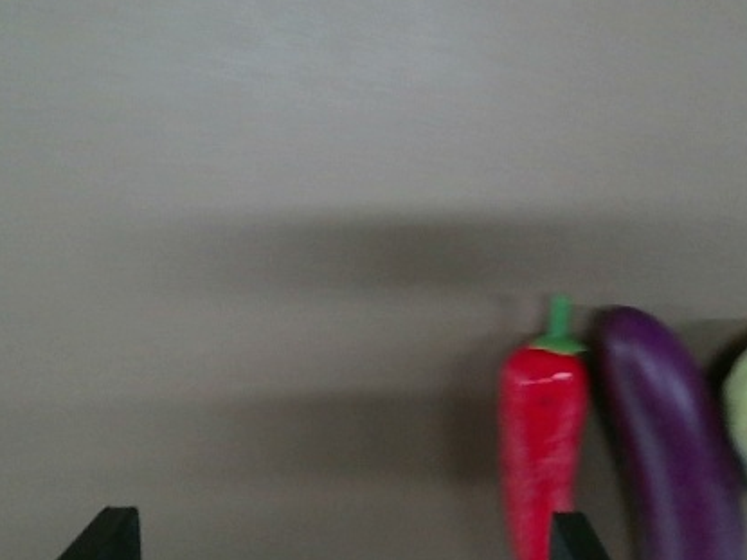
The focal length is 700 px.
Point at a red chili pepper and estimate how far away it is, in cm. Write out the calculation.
Position in the image: (542, 411)
Endpoints: (502, 453), (577, 457)
Apparent span = sqrt((577 - 502)^2 + (457 - 453)^2) = 75 px
Real span: about 3.0 cm
Distance from the camera = focal length * real span / apparent span = 700 * 3.0 / 75 = 28.0 cm
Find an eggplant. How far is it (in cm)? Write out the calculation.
Position in the image: (683, 469)
Endpoints: (632, 488), (738, 467)
Apparent span = sqrt((738 - 632)^2 + (488 - 467)^2) = 108 px
Real span: about 4.3 cm
Distance from the camera = focal length * real span / apparent span = 700 * 4.3 / 108 = 27.9 cm
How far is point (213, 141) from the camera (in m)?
0.272
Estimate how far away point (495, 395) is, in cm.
29.1
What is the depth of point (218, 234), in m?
0.278
